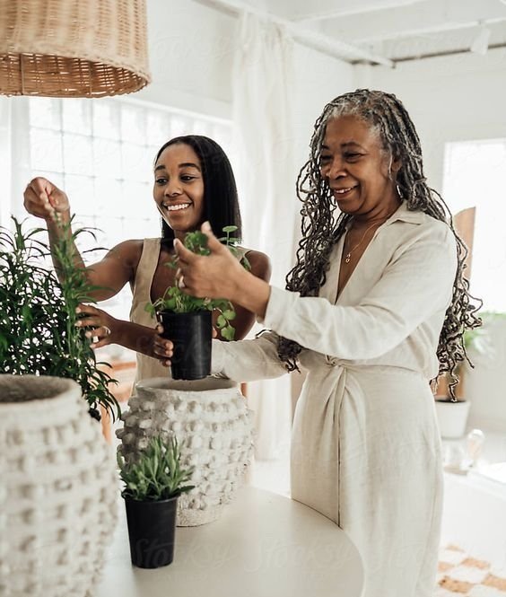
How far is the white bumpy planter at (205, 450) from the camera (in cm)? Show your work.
Edge pixels: (184, 381), (184, 526)
True span ≈ 21.9 cm
Span in the image = 526 - 381 = 145 px
Focal length ≈ 710 px
Distance from the camera = focal length · true span / span in the image = 710 · 21.9 / 145 = 107.2 cm
